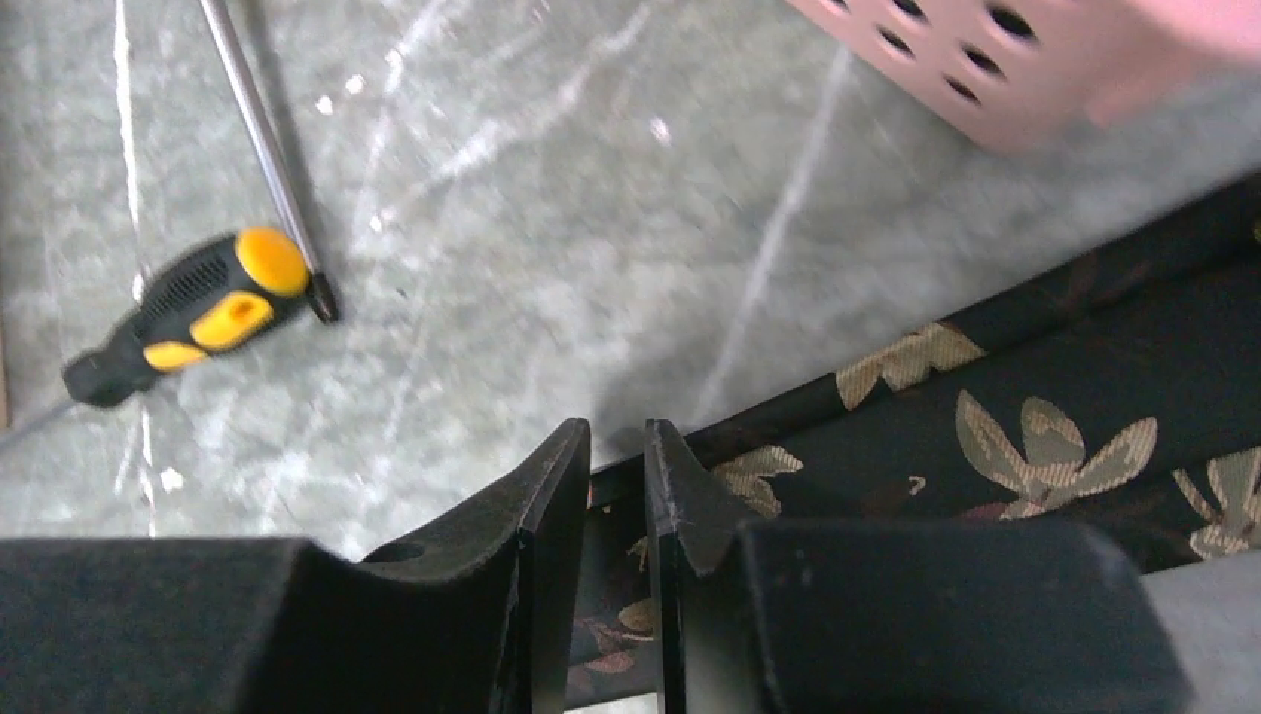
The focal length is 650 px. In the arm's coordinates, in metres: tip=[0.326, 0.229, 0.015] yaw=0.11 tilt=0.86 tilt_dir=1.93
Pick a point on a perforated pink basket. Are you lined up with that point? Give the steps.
Perforated pink basket: pixel (1017, 66)
Spot straight below the gripper: (627, 429)
Offset right in the picture ≈ 0.073 m
Offset up in the picture ≈ 0.062 m
Picture right, in the arm's axes = (cos(yaw), sin(yaw)) = (cos(0.11), sin(0.11)) = (0.994, 0.110)
Picture up, in the arm's axes = (-sin(yaw), cos(yaw)) = (-0.110, 0.994)
Move = offset right * picture right + offset up * picture up = 0.073 * (0.994, 0.110) + 0.062 * (-0.110, 0.994) = (0.066, 0.070) m
Target = tip + move = (0.326, 0.229) + (0.066, 0.070) = (0.392, 0.299) m
Length of the move = sqrt(0.066^2 + 0.070^2) = 0.096 m
Lined up (within 0.02 m)? 0.096 >= 0.02, so no
